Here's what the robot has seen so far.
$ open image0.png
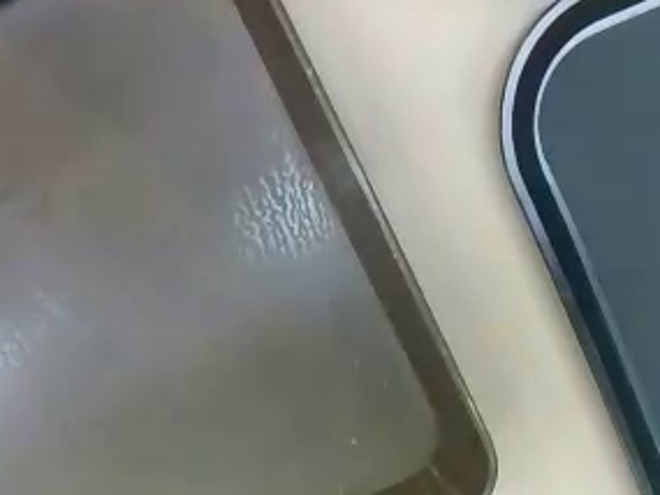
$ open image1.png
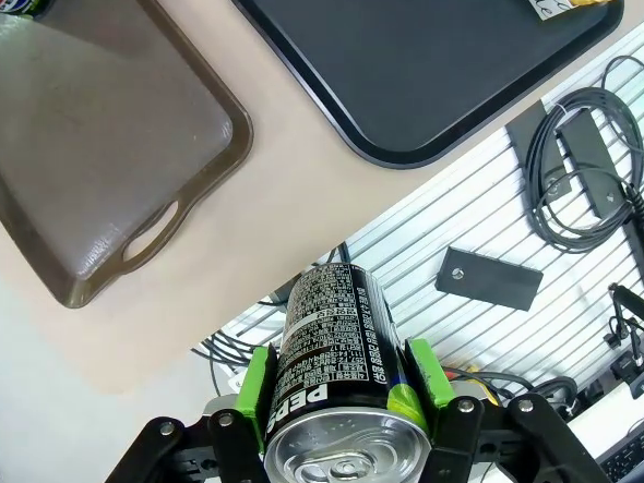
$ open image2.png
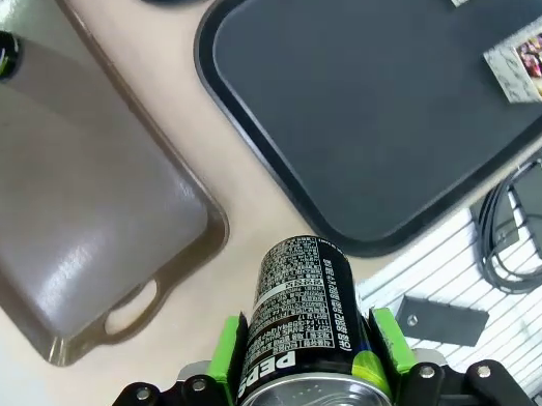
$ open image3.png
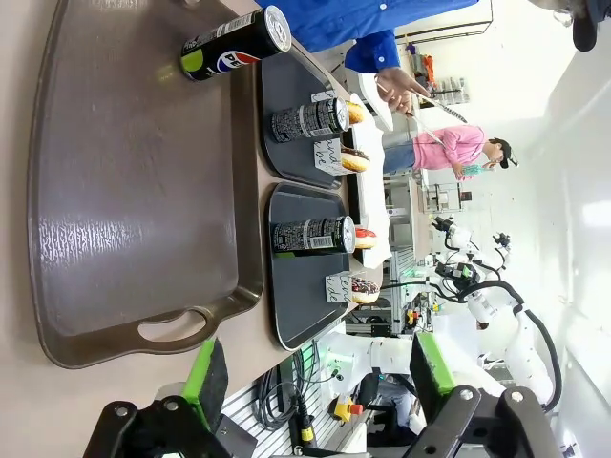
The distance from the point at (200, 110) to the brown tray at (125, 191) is 6 inches.
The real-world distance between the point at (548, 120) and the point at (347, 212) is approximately 169 inches.
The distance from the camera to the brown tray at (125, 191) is 11 inches.
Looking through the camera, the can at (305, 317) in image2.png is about 6 inches away.
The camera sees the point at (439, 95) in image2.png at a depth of 12 inches.
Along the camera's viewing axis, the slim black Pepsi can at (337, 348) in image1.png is 5 inches out.
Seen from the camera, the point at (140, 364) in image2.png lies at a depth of 15 inches.
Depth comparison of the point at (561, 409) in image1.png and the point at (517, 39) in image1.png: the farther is the point at (561, 409) in image1.png.
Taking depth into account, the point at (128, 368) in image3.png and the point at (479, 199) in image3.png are 189 inches apart.
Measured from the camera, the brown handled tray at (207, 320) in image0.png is 13 inches away.
